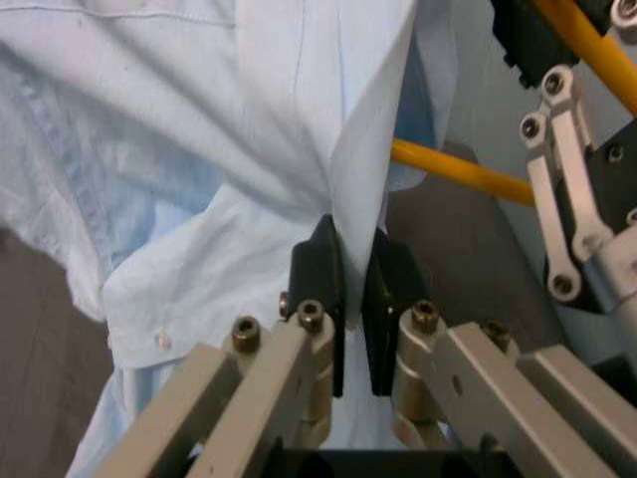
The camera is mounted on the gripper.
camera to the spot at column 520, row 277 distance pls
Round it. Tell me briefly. Around 49 centimetres.
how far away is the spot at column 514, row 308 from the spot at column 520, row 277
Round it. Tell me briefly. About 5 centimetres.
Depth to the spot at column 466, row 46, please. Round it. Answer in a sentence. It's 55 centimetres away.
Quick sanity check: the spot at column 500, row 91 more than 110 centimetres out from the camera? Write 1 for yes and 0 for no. 0
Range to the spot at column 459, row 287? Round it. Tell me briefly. Somewhere near 47 centimetres.
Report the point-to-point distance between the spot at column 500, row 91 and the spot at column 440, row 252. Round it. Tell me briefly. approx 22 centimetres
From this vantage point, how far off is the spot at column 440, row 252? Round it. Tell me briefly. 50 centimetres or so.
